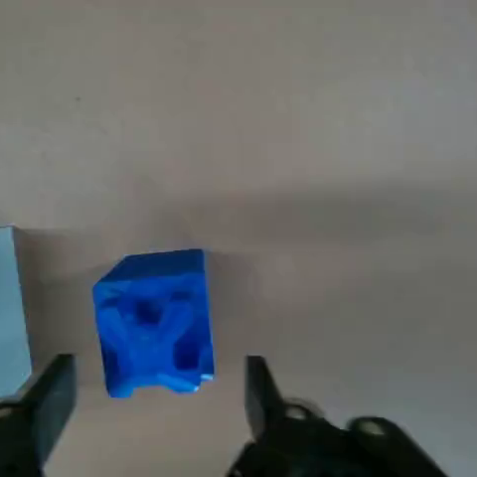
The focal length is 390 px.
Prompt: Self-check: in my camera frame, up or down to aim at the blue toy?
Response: up

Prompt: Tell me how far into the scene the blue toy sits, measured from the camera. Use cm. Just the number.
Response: 14.6

